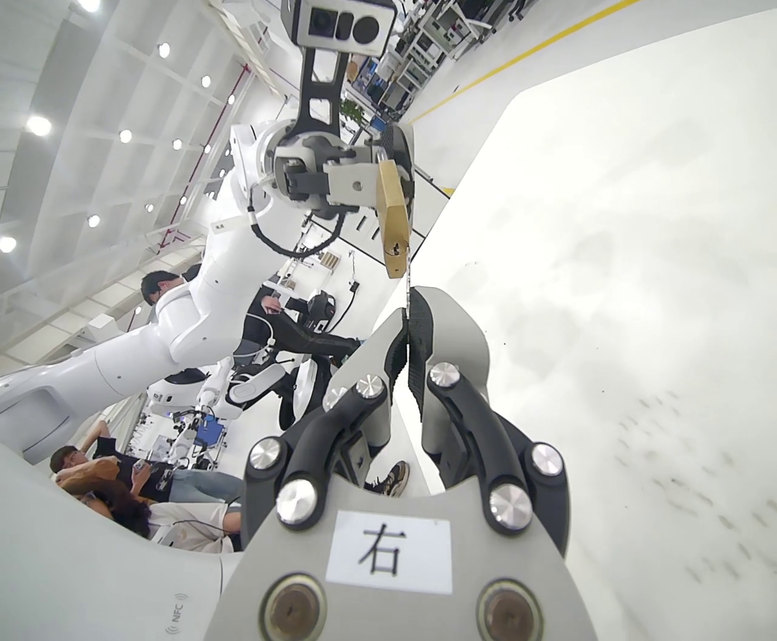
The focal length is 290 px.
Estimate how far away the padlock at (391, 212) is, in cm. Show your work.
True span ≈ 5.7 cm
Edge pixels: (383, 160), (402, 276)
Span in pixels = √((402 − 383)² + (276 − 160)²) = 118 px
Depth = focal length × true span ÷ span in pixels = 290 × 5.7 ÷ 118 = 14.0 cm
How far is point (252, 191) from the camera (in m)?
0.286
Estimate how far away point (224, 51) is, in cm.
468.5
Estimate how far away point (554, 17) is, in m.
2.387
